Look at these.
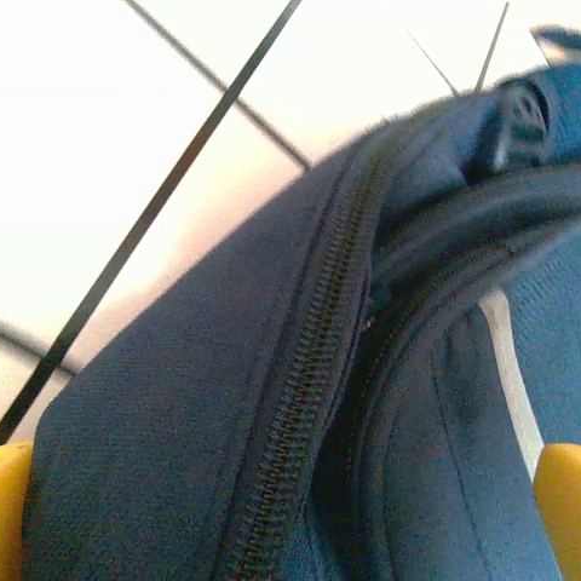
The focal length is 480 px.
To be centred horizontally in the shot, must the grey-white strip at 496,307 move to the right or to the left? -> left
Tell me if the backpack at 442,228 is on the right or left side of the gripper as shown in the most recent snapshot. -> right
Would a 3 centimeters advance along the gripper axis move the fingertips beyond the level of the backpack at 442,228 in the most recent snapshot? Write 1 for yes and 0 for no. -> 0
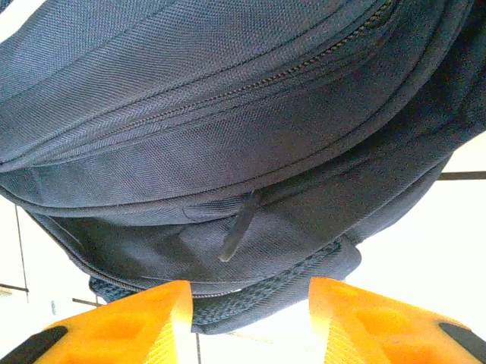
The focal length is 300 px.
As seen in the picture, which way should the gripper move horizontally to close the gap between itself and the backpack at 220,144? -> left
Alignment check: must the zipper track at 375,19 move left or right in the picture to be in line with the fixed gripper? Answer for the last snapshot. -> left
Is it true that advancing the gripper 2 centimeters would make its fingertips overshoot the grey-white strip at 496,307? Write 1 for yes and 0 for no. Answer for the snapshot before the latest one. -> 0
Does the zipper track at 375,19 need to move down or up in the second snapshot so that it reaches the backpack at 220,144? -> down
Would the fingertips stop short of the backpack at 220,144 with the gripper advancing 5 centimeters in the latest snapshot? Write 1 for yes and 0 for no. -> 0
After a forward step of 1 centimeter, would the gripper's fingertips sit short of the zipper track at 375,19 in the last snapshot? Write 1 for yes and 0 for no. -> 1
